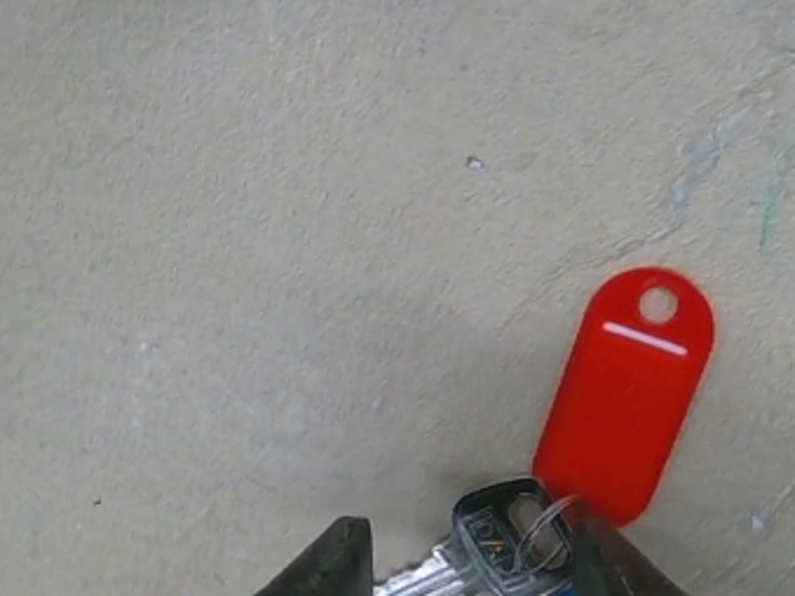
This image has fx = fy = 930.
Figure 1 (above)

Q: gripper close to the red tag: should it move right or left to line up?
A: right
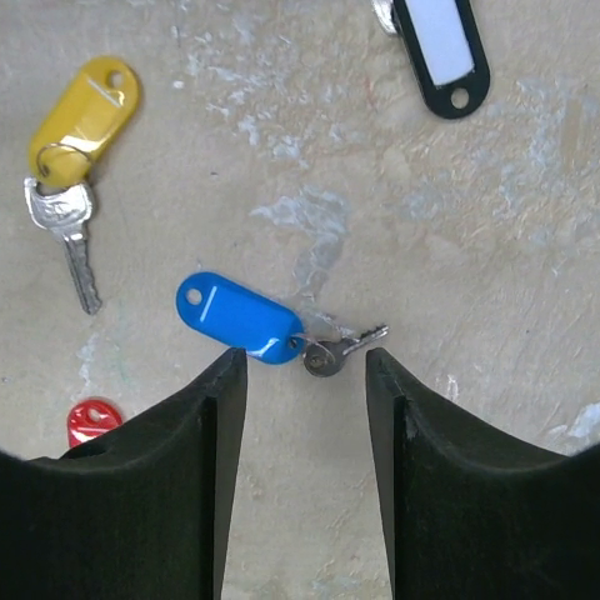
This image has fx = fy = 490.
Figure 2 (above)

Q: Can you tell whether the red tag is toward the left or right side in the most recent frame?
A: left
